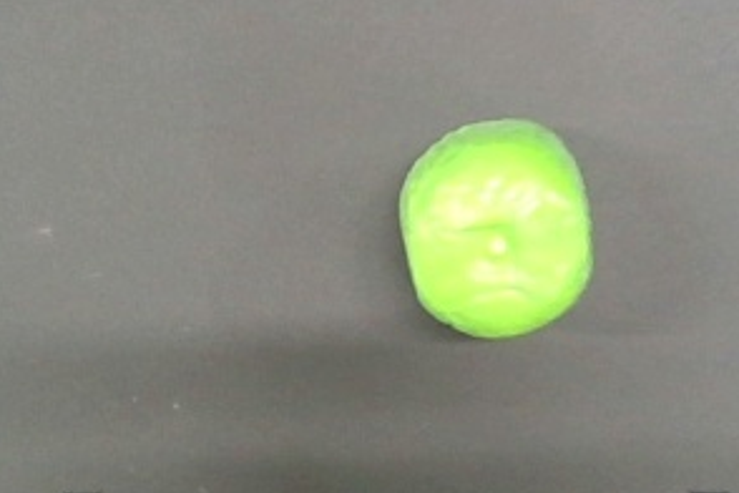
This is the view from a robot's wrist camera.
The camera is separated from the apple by 0.301 m.
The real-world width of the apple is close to 0.060 m.
